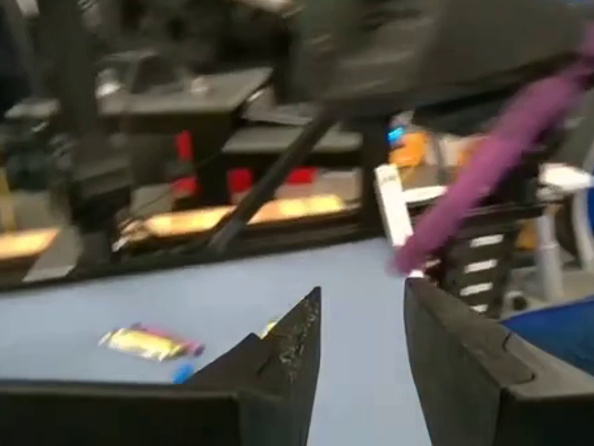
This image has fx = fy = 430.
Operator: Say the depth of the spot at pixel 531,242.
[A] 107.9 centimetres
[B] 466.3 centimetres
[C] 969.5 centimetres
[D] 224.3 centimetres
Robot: A
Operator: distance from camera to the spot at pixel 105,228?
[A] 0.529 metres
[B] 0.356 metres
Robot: A
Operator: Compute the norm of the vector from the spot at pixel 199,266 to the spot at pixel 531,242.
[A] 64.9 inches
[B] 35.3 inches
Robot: B
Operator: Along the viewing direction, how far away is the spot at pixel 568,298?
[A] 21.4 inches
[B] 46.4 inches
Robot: B
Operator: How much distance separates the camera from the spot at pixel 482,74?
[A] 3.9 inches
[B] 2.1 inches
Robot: A
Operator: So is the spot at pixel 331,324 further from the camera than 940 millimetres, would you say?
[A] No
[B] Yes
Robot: A
